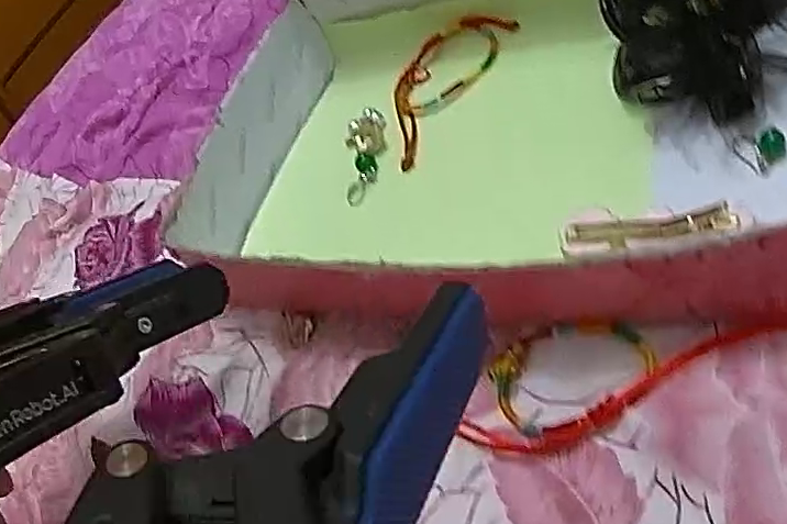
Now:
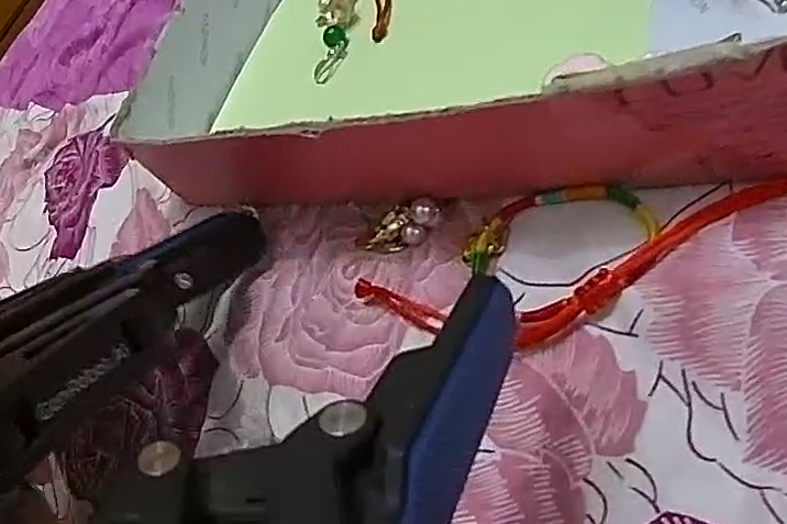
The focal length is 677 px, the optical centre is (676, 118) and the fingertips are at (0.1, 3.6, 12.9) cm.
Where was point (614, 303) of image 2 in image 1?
[618, 420]
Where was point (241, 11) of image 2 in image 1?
[274, 125]
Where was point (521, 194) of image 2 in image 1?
[539, 326]
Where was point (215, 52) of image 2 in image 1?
[252, 162]
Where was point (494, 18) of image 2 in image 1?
[512, 161]
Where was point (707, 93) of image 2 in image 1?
[697, 262]
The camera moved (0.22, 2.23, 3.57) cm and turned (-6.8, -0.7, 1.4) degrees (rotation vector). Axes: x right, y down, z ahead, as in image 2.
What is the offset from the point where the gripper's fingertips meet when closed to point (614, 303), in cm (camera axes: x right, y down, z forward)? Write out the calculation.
In image 1: (618, 420)
Lens distortion: too large to triangulate
Estimated depth ~ 15.5 cm
Right of the camera ~ -1.5 cm
Down from the camera ~ 4.4 cm
From the fingertips = (right, down, depth) - fingertips = (-1.5, 4.4, 15.5) - (0.1, 3.6, 12.9) = (-1.6, 0.8, 2.6) cm
Is that point where the fingertips would close? no
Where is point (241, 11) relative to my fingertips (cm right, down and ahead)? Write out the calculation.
In image 1: (274, 125)
Lens distortion: too large to triangulate
Estimated depth ~ 26.1 cm
Right of the camera ~ -19.9 cm
Down from the camera ~ -4.9 cm
From the fingertips = (right, down, depth) - fingertips = (-19.9, -4.9, 26.1) - (0.1, 3.6, 12.9) = (-20.0, -8.5, 13.2) cm
Is that point where the fingertips would close? no
